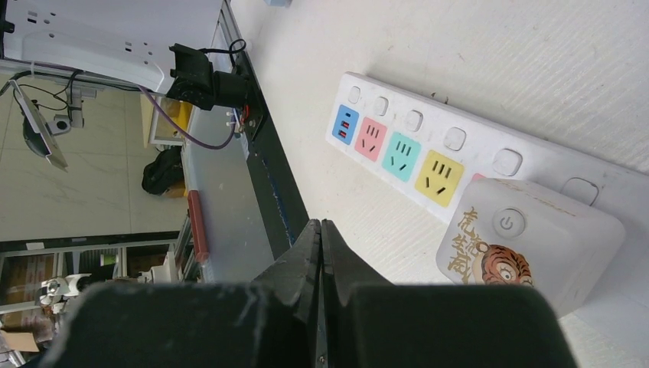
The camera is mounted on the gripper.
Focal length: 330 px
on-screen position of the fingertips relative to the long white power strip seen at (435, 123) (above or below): below
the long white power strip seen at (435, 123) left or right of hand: right
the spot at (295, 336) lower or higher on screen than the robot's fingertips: lower
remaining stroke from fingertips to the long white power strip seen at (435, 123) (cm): 11.3
